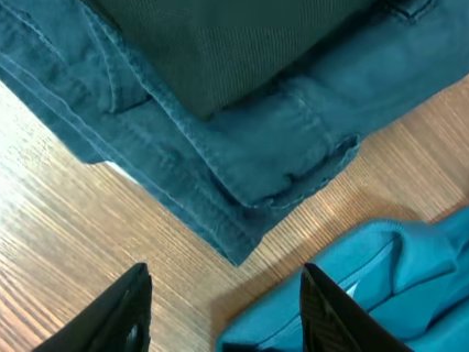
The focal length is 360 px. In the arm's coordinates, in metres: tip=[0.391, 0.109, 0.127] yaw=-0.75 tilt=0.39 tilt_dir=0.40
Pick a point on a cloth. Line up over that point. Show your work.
Cloth: pixel (229, 169)
Spot straight below the gripper: (207, 230)
Offset right in the picture: about 0.006 m
Offset up in the picture: about 0.026 m
Picture right, in the arm's axes = (cos(yaw), sin(yaw)) = (cos(-0.75), sin(-0.75)) = (0.732, -0.682)
Picture up, in the arm's axes = (-sin(yaw), cos(yaw)) = (0.682, 0.732)
Move = offset right * picture right + offset up * picture up = 0.006 * (0.732, -0.682) + 0.026 * (0.682, 0.732) = (0.022, 0.015) m
New position = tip + move = (0.391, 0.109) + (0.022, 0.015) = (0.413, 0.124) m
Length of the move = sqrt(0.022^2 + 0.015^2) = 0.027 m
Already lined up (within 0.02 m)? 0.027 >= 0.02, so no
